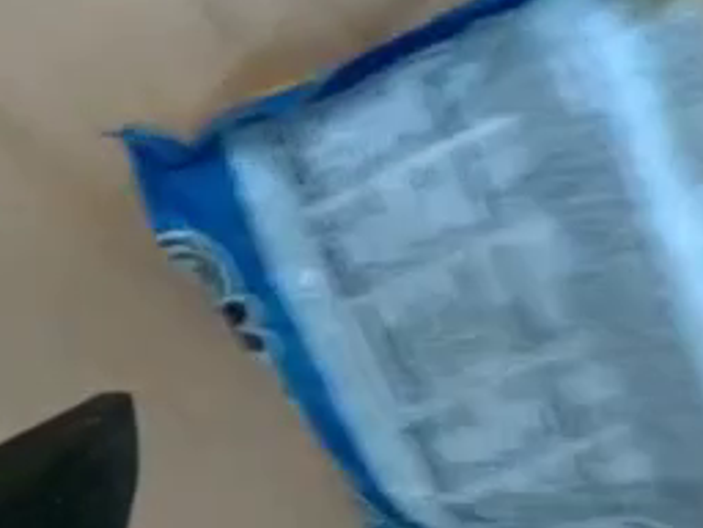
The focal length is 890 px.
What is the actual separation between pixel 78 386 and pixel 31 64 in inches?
2.03

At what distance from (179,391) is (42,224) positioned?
0.04 meters

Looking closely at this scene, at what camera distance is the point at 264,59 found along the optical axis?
14.0 centimetres

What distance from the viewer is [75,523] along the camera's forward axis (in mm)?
88

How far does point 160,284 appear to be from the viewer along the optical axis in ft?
0.48

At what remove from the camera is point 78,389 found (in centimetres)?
14.9

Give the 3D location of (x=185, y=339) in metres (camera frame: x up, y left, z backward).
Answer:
(-0.013, 0.027, -0.149)

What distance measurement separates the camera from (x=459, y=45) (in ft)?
0.39

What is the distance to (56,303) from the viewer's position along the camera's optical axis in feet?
0.47

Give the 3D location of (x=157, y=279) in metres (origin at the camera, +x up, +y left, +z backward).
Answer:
(-0.003, 0.031, -0.146)

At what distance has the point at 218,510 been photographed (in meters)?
0.16

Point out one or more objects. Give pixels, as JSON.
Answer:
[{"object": "blue packet", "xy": [539, 270]}]

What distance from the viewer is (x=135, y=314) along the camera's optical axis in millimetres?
147
